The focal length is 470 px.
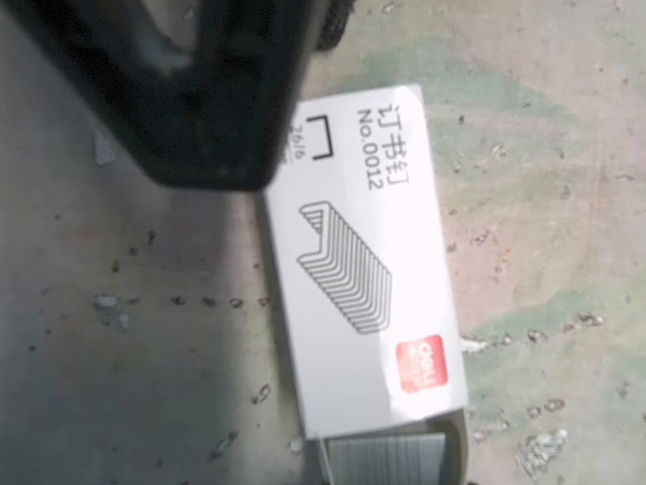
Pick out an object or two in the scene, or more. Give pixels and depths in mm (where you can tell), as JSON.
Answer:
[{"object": "sleeve", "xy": [366, 261], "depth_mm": 86}, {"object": "staples", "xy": [388, 462]}]

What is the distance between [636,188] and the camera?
0.296 ft

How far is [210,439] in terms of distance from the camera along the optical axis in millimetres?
106

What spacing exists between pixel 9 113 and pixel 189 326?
5.5cm

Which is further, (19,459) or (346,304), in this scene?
(19,459)

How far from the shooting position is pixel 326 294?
87 mm

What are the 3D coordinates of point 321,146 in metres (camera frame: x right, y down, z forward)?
(0.000, -0.017, 0.093)

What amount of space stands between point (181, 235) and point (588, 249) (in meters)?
0.086

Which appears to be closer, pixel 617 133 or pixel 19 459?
pixel 617 133

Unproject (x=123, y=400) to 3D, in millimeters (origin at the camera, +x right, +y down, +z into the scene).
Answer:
(-41, 31, 108)

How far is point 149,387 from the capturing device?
107 mm

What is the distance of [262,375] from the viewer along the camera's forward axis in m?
0.104

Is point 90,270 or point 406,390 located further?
point 90,270

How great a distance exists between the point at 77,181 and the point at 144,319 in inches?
1.19

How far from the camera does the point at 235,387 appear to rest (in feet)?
0.344

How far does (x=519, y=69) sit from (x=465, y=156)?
0.020m

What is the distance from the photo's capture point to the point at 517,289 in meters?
0.095

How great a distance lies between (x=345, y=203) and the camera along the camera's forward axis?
0.304ft
